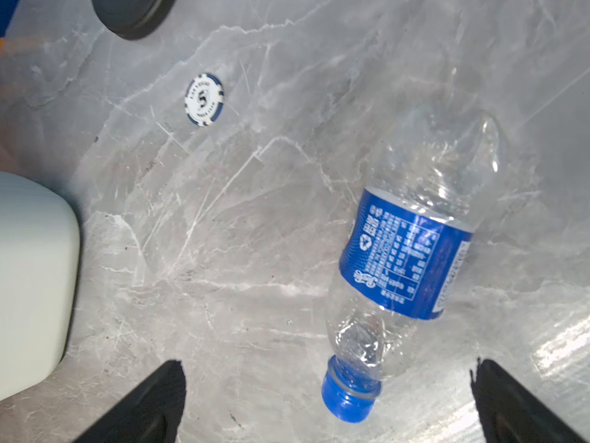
Question: If a person carried the blue label to the poker chip, would they be moving it farther from the camera or closer to the camera?
Answer: Farther

Question: Moving the blue label toward the poker chip: is that a move to the left or to the right in this view?
Answer: Left

Question: To be placed on the poker chip, does the blue label have to go down or up in the frame?
Answer: Up

Question: Suppose the fingers open to 3 cm. Is the blue label too wide to slip between them? (Y/N)
Answer: Y

